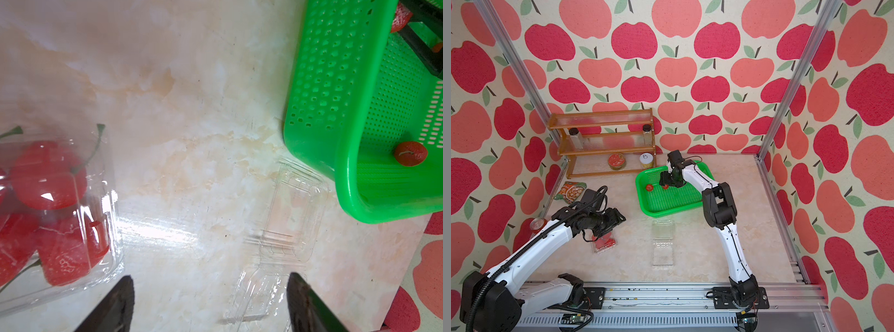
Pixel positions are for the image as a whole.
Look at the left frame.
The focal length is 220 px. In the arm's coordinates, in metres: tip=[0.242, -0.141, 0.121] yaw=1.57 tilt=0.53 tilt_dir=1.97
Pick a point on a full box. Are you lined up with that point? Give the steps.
Full box: pixel (10, 219)
Spot straight below the gripper: (147, 192)
Gap right in the picture ≈ -0.082 m
Gap up in the picture ≈ 0.012 m (as if seen from straight overhead; perspective puts the point's pixel below the landing spot)
Picture right, in the arm's axes = (cos(yaw), sin(yaw)) = (cos(1.57), sin(1.57)) = (0.001, 1.000)
Picture up, in the arm's axes = (-sin(yaw), cos(yaw)) = (-1.000, 0.001)
Move = gap right × picture right + gap up × picture up = -0.082 × (0.001, 1.000) + 0.012 × (-1.000, 0.001) = (-0.012, -0.082) m
Target = tip + move = (0.242, -0.141) + (-0.012, -0.082) = (0.230, -0.223) m
Length of the move = √((-0.012)² + (-0.082)²) = 0.083 m
Lined up (within 0.02 m)? 0.083 ≥ 0.02, so no
